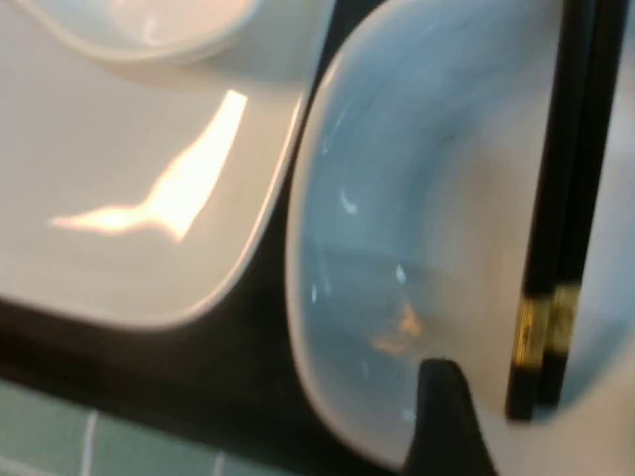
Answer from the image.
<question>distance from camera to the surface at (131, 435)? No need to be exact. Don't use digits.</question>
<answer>twenty-one centimetres</answer>
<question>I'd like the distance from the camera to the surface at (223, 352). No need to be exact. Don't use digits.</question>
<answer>nineteen centimetres</answer>
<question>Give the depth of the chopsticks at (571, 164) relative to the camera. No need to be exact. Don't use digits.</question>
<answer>thirteen centimetres</answer>
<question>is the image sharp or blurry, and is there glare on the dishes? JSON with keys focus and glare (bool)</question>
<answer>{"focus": "blurry", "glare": true}</answer>
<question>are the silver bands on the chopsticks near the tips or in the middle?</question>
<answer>The bands are gold, not silver, and they're near the visible ends.</answer>
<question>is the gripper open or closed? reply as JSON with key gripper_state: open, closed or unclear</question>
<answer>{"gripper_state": "unclear"}</answer>
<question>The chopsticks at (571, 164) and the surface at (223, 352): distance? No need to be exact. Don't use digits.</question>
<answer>twelve centimetres</answer>
